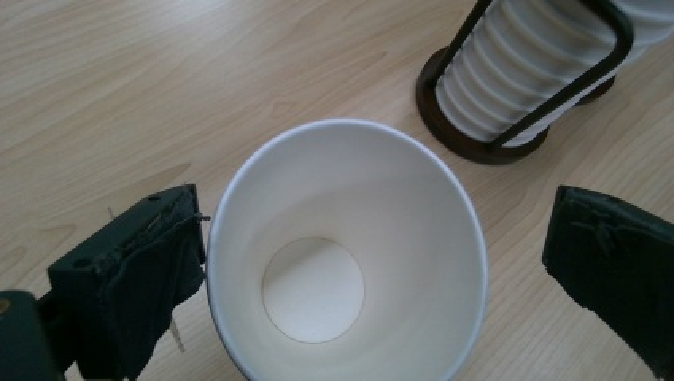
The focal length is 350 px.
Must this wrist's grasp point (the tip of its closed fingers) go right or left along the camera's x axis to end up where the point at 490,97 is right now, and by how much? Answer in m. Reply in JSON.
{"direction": "right", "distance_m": 0.083}

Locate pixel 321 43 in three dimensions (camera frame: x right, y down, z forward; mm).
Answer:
(-12, -117, 274)

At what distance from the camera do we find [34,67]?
8.96 inches

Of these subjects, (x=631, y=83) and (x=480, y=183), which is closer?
(x=480, y=183)

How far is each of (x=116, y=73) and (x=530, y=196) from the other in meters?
0.305

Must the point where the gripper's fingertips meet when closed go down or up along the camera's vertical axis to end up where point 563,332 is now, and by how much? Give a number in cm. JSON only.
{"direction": "down", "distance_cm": 8.2}

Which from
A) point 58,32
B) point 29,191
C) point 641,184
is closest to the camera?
point 29,191

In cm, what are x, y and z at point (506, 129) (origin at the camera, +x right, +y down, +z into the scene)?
(11.1, -4.0, 22.5)

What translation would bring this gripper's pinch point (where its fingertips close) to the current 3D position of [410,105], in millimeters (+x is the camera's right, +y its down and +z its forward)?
(47, -73, 151)

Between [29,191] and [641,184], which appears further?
[641,184]

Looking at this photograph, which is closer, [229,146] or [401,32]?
[229,146]

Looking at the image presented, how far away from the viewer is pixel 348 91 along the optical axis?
0.855 feet

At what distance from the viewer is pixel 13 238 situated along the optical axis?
0.187 m

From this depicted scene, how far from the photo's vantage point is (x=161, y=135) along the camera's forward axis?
8.80 inches

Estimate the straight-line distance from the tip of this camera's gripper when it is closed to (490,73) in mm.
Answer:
139

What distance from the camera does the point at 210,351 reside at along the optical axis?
18.2 cm

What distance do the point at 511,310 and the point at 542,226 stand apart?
68mm

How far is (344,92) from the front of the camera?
0.851ft

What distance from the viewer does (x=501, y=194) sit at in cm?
24.7

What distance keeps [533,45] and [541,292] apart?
0.153m

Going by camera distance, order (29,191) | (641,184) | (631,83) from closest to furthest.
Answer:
(29,191) < (641,184) < (631,83)

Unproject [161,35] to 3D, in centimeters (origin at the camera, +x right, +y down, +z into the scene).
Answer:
(-13.0, -11.5, 25.3)

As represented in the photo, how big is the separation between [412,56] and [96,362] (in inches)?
11.22

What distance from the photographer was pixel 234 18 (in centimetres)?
27.0

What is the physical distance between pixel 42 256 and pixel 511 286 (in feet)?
0.906

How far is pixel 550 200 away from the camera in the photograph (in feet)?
0.826

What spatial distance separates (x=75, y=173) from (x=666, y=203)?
42.0cm
